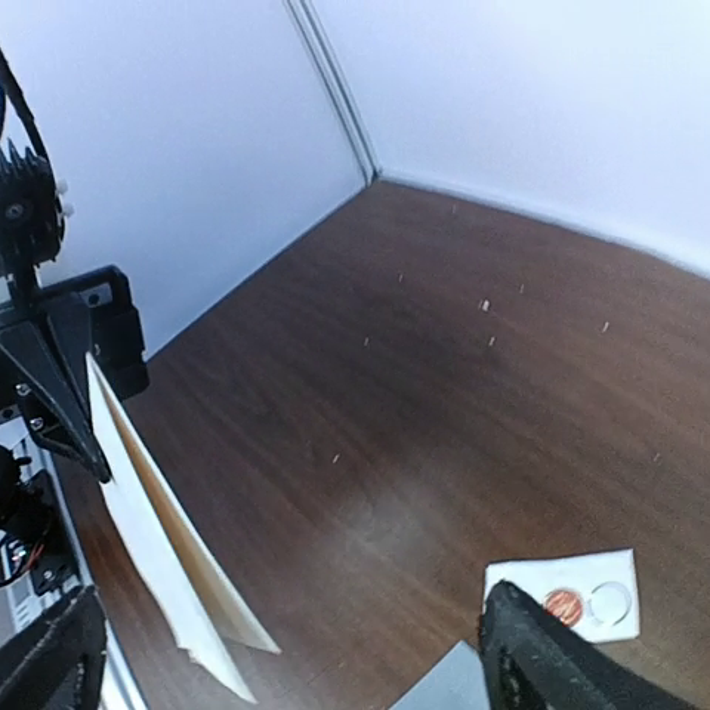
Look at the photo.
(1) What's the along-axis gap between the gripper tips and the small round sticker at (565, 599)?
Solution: Looking down the gripper's axis, the fingertips are behind the small round sticker at (565, 599) by 13.5 cm.
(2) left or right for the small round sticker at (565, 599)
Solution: The small round sticker at (565, 599) lies to the gripper's right.
